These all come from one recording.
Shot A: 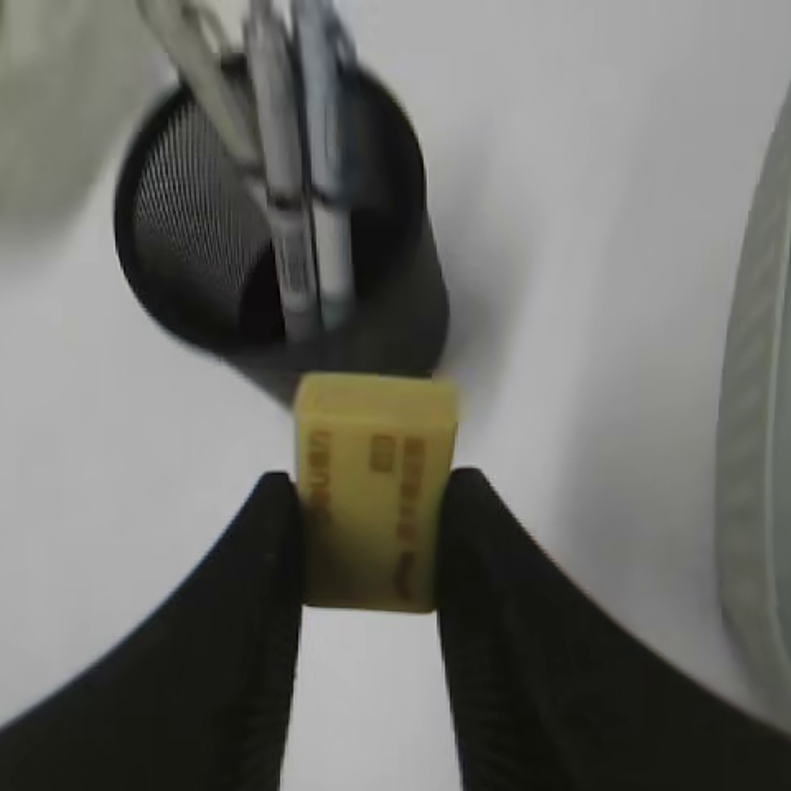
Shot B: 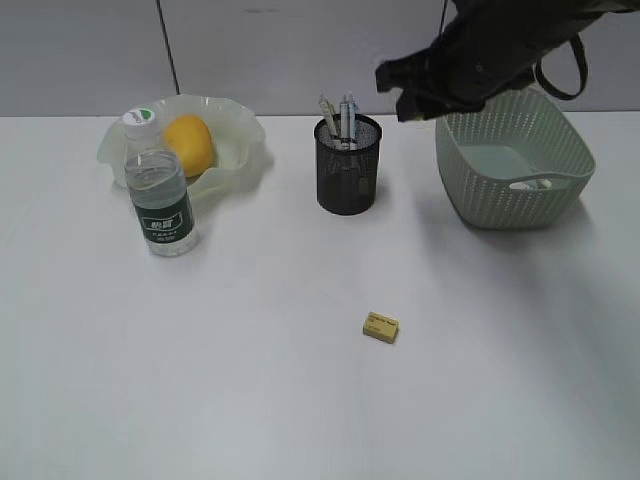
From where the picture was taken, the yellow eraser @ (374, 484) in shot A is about 10 centimeters away.
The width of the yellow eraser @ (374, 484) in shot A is 2 centimeters.
